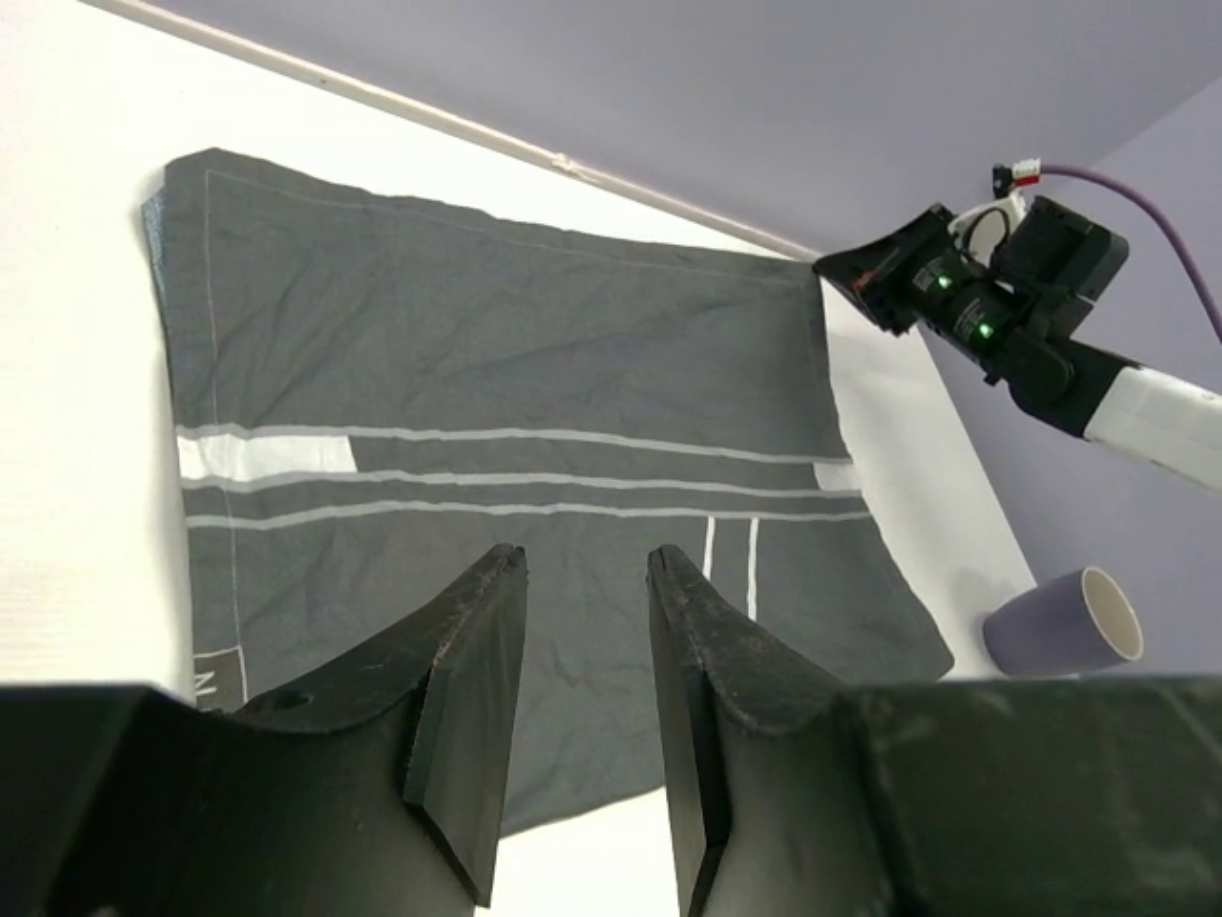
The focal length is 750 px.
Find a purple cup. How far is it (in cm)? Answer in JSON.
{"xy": [1072, 625], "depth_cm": 63.0}
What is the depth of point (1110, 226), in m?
0.82
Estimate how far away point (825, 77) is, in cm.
69.5
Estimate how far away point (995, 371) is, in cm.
53.4
